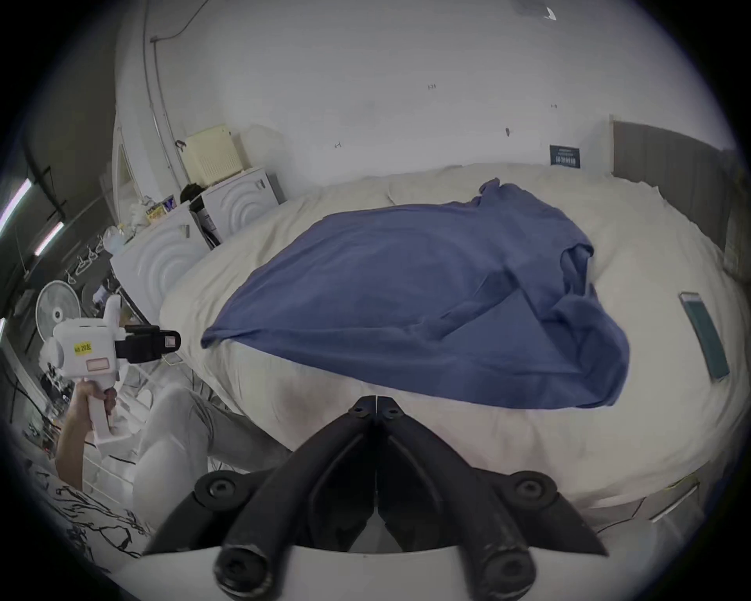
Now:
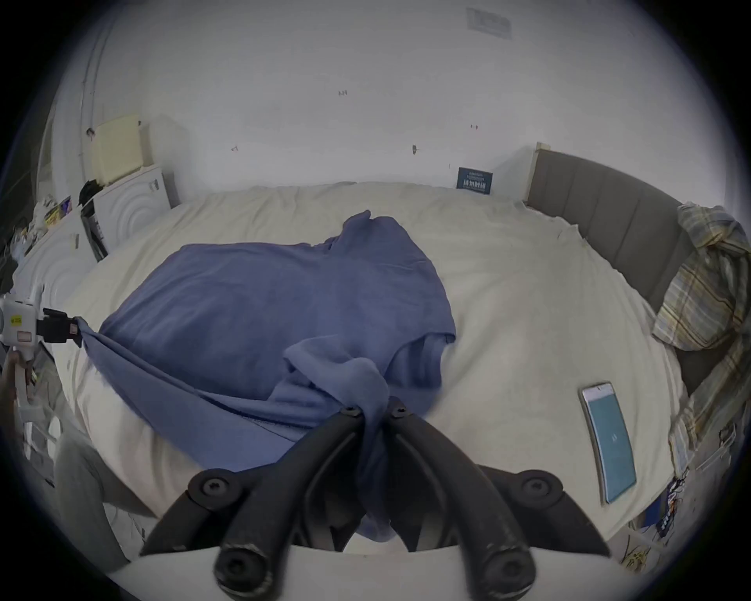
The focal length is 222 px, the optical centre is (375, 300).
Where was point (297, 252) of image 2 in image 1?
[453, 207]
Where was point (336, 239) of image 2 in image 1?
[481, 198]
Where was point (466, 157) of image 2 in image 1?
[552, 134]
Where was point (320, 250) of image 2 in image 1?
[471, 205]
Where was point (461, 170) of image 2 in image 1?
[552, 148]
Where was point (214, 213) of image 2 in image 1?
[339, 196]
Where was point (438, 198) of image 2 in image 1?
[541, 172]
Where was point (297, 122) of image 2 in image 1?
[396, 116]
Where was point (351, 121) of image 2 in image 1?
[446, 110]
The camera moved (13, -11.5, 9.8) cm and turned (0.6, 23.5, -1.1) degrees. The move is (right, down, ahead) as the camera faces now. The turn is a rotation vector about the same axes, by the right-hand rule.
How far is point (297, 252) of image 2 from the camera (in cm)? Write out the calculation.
Match in image 1: (453, 207)
Lens distortion: too large to triangulate
Estimated depth ≈ 40.0 cm
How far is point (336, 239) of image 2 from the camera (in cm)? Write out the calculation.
Match in image 1: (481, 198)
Lens distortion: too large to triangulate
Estimated depth ≈ 41.4 cm
